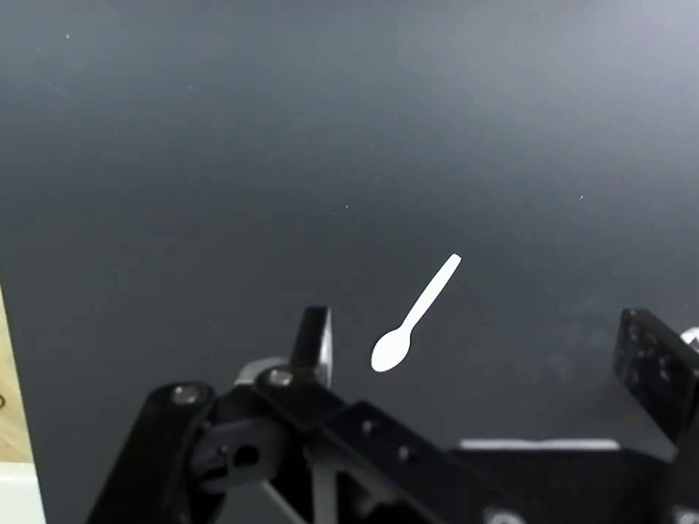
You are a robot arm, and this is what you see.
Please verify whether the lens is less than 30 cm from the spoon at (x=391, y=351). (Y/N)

N

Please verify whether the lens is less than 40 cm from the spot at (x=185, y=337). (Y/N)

N

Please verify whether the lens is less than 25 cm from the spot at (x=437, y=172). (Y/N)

N

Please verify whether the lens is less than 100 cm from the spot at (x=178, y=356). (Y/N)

Y

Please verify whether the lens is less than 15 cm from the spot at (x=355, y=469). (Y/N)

Y

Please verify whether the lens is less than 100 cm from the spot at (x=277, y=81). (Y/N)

Y

